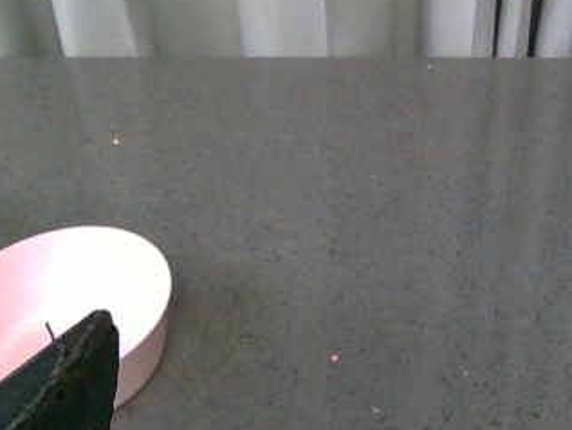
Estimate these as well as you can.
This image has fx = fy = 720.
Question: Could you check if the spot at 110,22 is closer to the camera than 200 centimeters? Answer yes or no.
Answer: yes

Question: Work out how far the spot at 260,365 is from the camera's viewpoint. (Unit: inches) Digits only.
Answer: 15.7

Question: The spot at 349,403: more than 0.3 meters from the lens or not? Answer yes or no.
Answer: yes

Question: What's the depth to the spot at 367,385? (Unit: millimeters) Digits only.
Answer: 384

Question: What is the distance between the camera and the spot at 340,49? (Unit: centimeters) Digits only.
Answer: 71.7

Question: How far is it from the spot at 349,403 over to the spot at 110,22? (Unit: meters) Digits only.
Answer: 0.509

